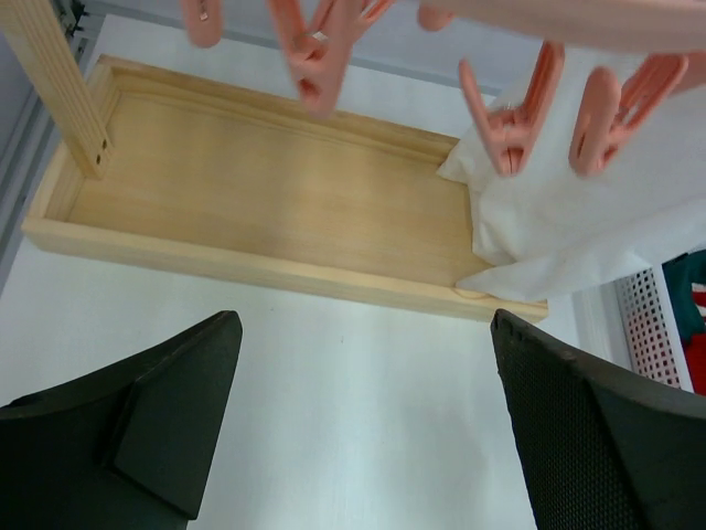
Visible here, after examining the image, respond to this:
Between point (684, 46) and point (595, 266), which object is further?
point (595, 266)

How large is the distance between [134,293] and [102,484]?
0.43m

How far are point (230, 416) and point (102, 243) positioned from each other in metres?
0.21

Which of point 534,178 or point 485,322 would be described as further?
point 485,322

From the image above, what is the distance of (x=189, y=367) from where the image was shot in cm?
10.8

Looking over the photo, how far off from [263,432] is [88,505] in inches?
15.20

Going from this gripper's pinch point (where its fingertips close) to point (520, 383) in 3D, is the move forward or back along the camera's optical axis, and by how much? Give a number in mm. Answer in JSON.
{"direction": "back", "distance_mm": 28}

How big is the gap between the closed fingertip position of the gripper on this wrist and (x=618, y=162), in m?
0.34

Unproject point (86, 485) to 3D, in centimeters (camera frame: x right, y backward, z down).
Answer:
(-4.5, -7.1, 3.6)

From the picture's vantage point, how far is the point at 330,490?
428 millimetres

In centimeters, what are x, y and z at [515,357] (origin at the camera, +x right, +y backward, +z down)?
(4.6, -12.5, 2.7)

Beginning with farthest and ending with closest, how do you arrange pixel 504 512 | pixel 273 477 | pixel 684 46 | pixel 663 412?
pixel 504 512, pixel 273 477, pixel 684 46, pixel 663 412

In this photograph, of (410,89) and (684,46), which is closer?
(684,46)

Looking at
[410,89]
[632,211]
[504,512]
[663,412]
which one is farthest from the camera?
[410,89]

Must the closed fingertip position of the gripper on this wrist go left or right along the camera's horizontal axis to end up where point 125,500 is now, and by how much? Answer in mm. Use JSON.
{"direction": "left", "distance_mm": 46}

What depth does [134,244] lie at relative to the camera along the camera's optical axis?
426 millimetres

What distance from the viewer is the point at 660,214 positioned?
0.33 metres

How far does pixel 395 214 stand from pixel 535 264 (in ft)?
0.63

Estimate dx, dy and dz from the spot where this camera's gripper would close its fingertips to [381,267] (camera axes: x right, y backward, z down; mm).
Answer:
(27, -384, -16)

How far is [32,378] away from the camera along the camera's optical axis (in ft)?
1.33

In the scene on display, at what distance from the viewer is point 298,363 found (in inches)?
18.48

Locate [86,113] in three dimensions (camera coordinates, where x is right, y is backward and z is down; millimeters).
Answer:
(-274, -428, -153)

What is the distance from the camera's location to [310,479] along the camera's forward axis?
428 mm

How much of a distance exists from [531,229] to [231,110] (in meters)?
0.40

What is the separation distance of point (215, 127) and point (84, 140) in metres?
0.16

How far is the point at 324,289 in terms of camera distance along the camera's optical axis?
1.590 ft

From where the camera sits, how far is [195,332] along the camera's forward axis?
12.0 centimetres
